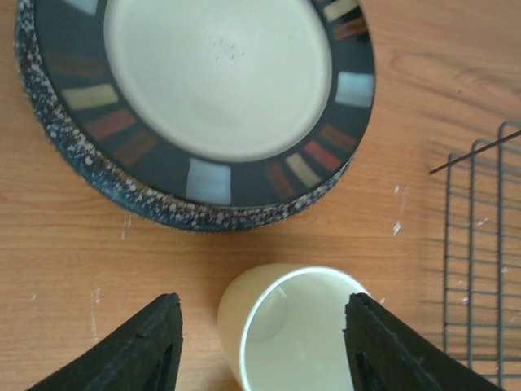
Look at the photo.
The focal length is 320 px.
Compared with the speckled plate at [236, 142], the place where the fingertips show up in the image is lower.
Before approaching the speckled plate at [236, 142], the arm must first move 0.017m to the left and 0.015m up.
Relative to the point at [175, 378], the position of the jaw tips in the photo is higher.
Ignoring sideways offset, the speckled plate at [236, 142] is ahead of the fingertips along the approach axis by 0.138m.
